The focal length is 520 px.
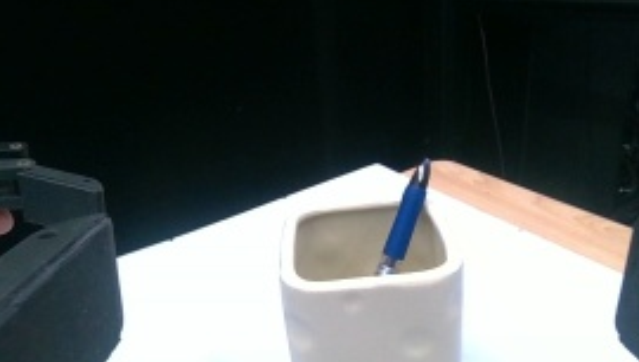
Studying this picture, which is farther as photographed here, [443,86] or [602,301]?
[443,86]

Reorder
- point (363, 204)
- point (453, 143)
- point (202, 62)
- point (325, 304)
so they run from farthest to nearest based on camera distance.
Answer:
point (453, 143), point (202, 62), point (363, 204), point (325, 304)

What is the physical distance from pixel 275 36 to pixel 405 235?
102.2 centimetres

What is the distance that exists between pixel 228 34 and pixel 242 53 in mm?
53

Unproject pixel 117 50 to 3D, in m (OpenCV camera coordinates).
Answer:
(-0.402, -0.258, 1.021)

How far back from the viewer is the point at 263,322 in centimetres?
36.5

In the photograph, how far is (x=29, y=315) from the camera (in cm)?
6.6

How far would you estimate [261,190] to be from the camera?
4.195 feet

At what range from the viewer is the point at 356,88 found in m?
1.376

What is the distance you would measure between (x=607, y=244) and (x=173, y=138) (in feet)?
2.935

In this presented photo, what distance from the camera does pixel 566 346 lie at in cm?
32.1

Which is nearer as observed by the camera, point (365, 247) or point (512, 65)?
point (365, 247)

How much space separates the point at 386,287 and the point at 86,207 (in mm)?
129

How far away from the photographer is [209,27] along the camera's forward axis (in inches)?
44.07

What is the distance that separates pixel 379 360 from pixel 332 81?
1149 mm

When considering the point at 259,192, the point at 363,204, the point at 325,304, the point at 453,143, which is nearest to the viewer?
the point at 325,304

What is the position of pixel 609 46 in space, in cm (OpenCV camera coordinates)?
(74.0, -34.5, 133.5)

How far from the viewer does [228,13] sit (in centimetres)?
113.6

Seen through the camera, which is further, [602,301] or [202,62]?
[202,62]

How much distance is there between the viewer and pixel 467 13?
4.376ft

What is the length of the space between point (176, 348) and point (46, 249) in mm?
294

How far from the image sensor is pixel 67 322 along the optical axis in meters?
0.075

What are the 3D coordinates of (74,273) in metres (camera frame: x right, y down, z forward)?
(-0.038, 0.014, 0.078)
